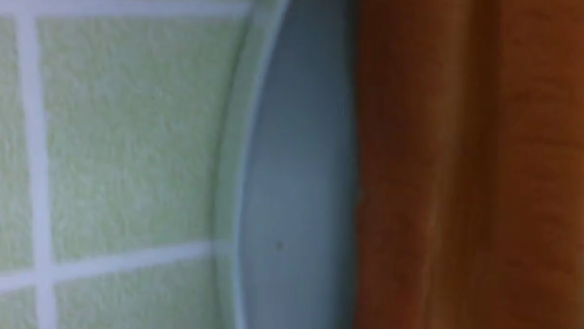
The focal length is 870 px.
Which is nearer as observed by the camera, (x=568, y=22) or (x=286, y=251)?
(x=568, y=22)

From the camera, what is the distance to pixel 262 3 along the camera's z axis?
0.14 meters

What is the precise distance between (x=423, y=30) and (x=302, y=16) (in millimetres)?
22

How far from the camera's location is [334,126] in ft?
0.49

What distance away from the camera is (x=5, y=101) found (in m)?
0.12

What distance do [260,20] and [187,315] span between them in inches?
1.95

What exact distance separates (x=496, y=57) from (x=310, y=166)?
0.04 m

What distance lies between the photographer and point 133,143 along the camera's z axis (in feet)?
0.44

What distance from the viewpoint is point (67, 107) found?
127mm

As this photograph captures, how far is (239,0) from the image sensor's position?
0.14 m

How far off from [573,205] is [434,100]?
0.081 ft

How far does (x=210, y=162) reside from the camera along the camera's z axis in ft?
0.47

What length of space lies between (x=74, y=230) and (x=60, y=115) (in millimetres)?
17

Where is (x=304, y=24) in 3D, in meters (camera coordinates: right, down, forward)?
(0.002, -0.022, 0.139)

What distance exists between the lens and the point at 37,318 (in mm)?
128

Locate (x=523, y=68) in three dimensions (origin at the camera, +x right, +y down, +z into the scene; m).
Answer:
(0.030, -0.013, 0.115)

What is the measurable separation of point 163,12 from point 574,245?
69 mm

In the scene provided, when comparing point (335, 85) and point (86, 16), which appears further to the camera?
point (335, 85)

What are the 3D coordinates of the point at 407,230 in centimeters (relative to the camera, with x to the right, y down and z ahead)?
(1.7, 1.0, 13.1)

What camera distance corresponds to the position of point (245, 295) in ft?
0.47
